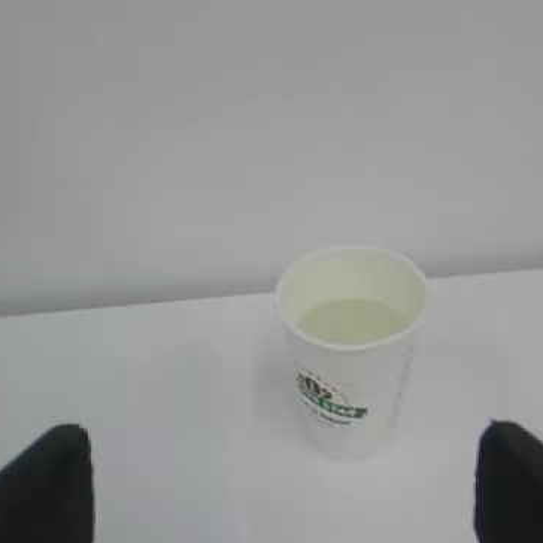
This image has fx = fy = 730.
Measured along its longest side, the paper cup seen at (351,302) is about 5.0 inches.
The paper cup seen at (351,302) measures 2.5 inches across.
